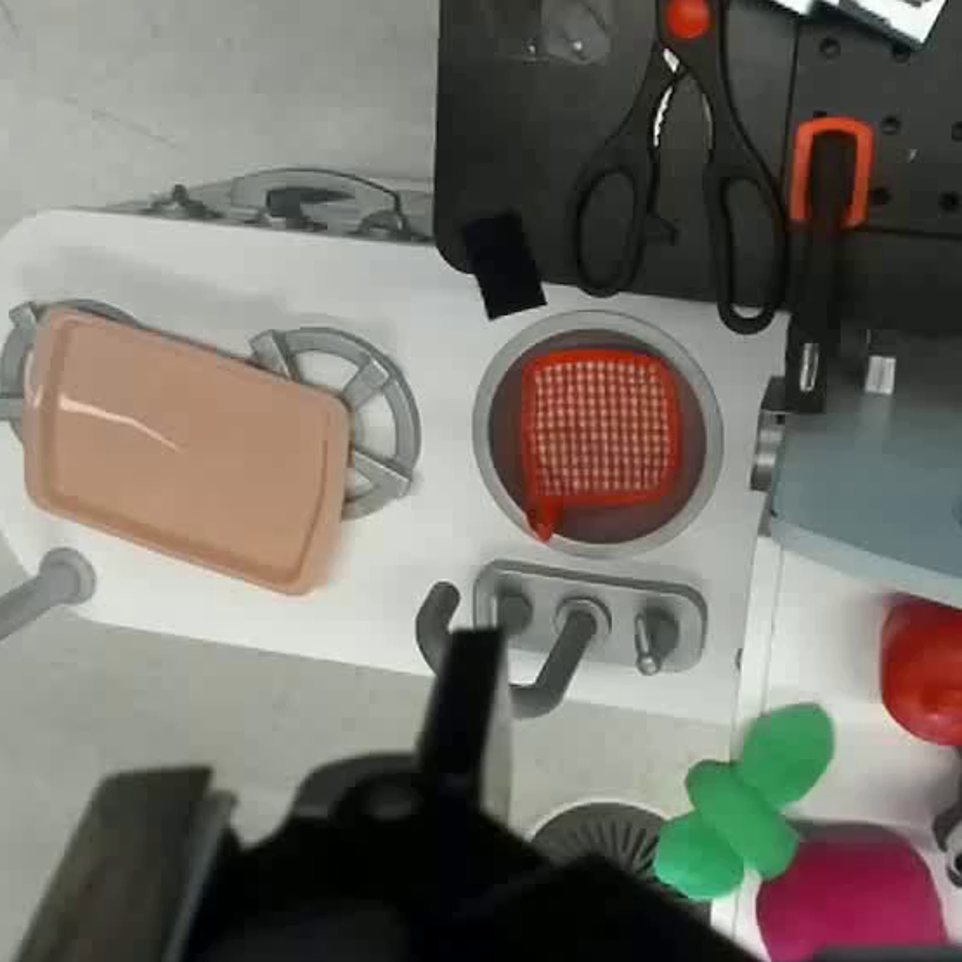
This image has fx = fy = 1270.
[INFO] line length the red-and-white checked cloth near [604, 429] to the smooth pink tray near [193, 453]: 27.6cm
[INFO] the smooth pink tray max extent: 22.7cm
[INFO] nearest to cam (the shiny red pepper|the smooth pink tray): the shiny red pepper
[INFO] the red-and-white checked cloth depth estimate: 85.0cm
